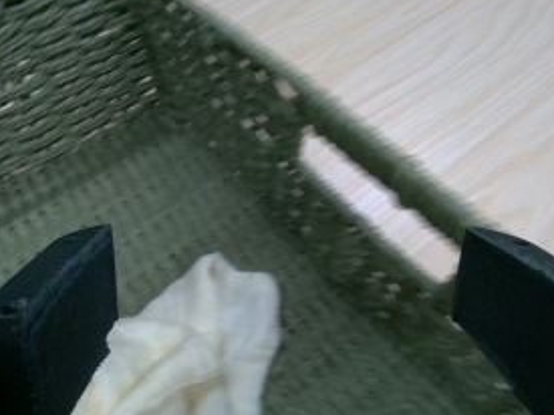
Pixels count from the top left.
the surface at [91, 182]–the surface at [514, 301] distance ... 0.261 m
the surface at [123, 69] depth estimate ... 0.280 m
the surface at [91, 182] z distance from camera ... 0.281 m
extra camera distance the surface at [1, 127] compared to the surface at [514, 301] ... 0.172 m
